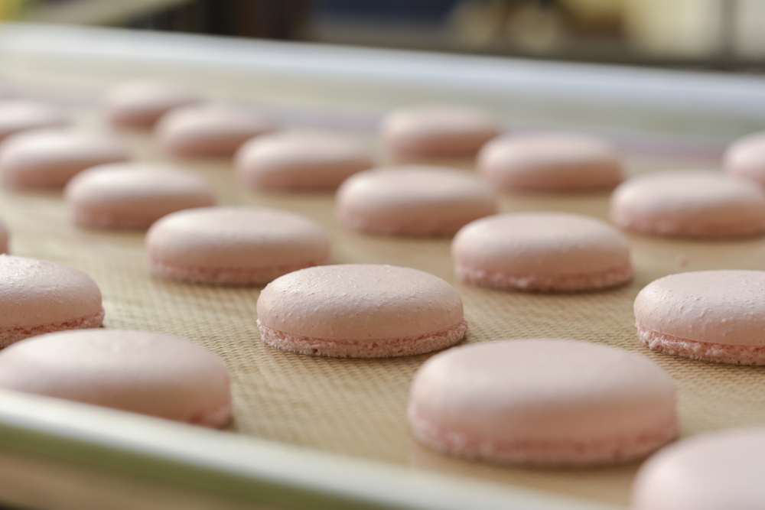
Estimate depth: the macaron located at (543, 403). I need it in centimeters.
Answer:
24.2 centimeters.
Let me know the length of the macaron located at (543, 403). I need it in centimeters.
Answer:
4.2 centimeters.
